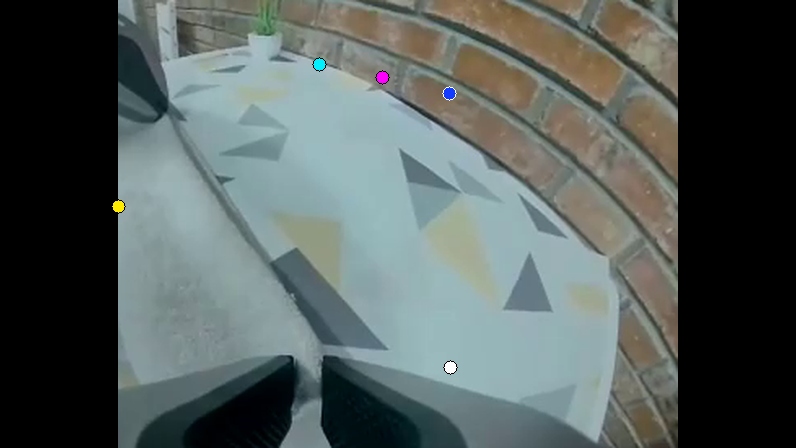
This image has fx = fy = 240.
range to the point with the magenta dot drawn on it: 35.2 centimeters.
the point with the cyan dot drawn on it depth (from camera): 38.8 centimeters.
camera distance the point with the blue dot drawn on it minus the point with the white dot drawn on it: 17.7 centimeters.
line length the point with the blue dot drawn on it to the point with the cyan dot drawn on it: 24.5 centimeters.
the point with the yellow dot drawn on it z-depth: 9.3 centimeters.
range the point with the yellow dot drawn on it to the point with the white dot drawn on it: 24.3 centimeters.
